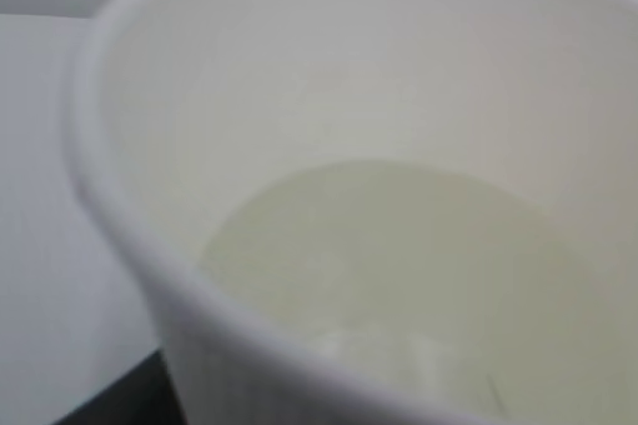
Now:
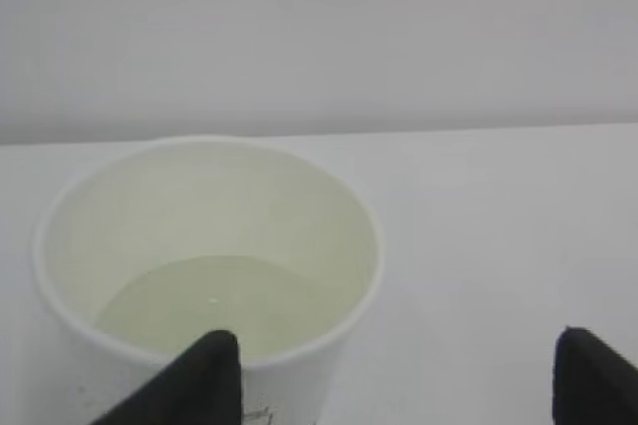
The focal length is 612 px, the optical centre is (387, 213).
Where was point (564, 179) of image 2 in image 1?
out of view
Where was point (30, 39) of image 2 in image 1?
out of view
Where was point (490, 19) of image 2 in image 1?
out of view
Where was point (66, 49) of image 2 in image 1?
out of view
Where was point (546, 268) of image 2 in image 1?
out of view
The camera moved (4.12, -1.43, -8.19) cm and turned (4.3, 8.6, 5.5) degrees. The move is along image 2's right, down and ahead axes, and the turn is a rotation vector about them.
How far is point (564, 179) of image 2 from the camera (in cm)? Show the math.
Match in image 1: out of view, so can't triangulate
Estimated depth ≈ 44.7 cm
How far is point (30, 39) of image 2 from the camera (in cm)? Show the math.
Match in image 1: out of view, so can't triangulate
Estimated depth ≈ 34.8 cm
